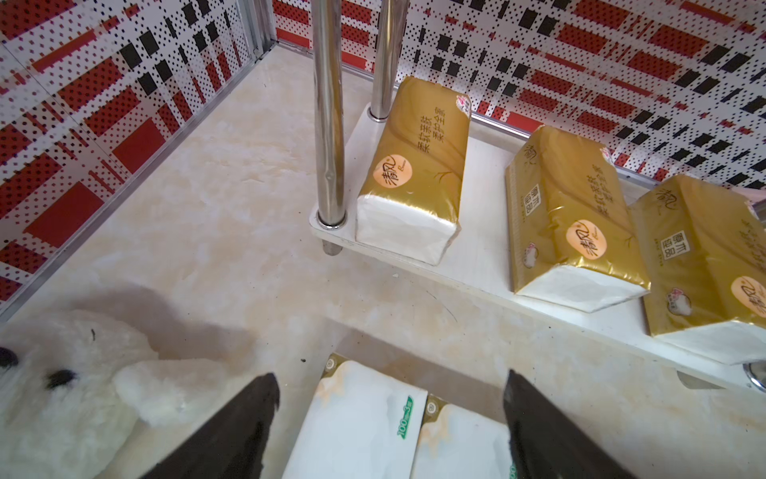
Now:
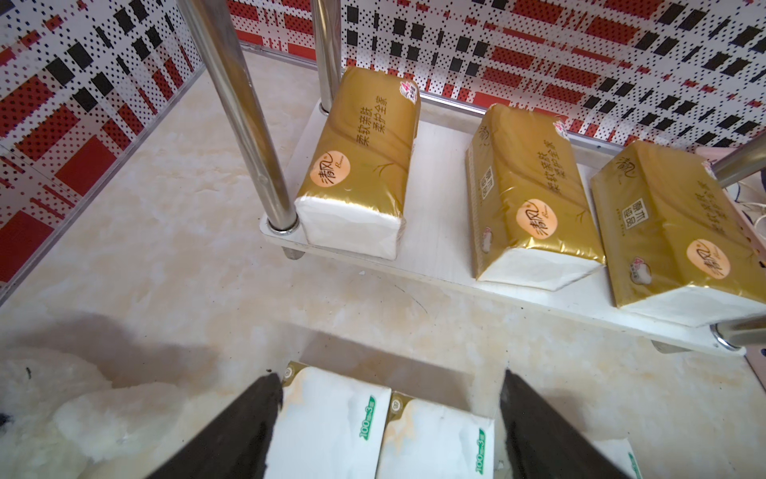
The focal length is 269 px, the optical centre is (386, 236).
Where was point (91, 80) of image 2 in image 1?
[155, 66]
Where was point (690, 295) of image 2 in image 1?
[732, 331]
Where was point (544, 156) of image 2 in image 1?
[593, 179]
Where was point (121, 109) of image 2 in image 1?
[176, 96]
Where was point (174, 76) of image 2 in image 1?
[224, 69]
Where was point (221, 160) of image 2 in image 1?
[267, 153]
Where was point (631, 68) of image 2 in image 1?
[669, 103]
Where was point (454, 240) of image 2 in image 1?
[493, 253]
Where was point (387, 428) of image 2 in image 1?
[423, 429]
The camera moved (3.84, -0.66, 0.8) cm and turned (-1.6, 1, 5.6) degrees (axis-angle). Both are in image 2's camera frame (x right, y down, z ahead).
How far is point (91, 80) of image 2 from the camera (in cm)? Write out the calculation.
Match in image 1: (155, 66)
Lens distortion: small, but non-square pixels can throw off triangulation
Depth by eye ≈ 33.8 cm
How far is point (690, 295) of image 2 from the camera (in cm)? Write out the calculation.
Match in image 1: (732, 331)
Lens distortion: small
Corrected for the turn = (732, 331) rotated by (1.6, -1, -5.6) degrees = (724, 288)
Parallax in x = 724 - 690 = 34 px
Pixels from centre = 724 - 386 = 338 px
Depth = (focal length · move right - pixels from centre · move ahead) / parallax = (269 · 3.84 - 338 · 0.8) / 34 = (1032.96 - 270.4) / 34 = 762.56 / 34 = 22.4 cm
